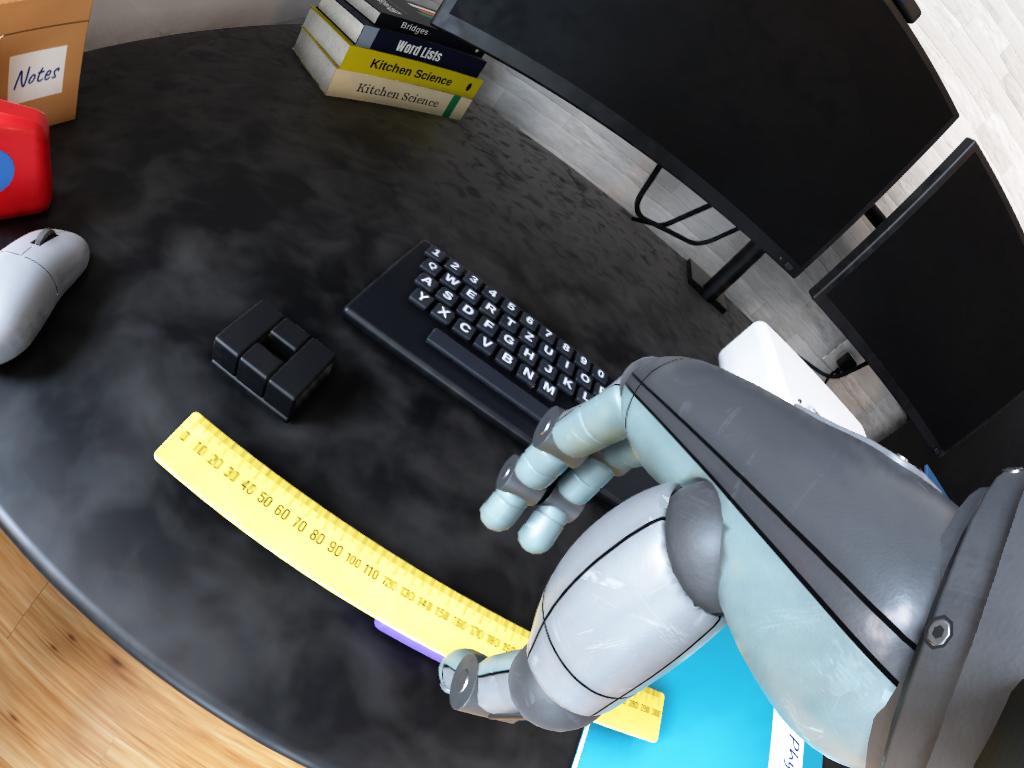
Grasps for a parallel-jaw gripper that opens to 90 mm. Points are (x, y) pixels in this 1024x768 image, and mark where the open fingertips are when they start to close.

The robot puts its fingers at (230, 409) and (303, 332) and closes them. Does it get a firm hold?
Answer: Yes

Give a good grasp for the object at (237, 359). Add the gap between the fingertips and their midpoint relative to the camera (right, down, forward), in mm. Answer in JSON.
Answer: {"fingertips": [[208, 339], [311, 426]], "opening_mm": 83, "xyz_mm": [-146, -1, 257]}

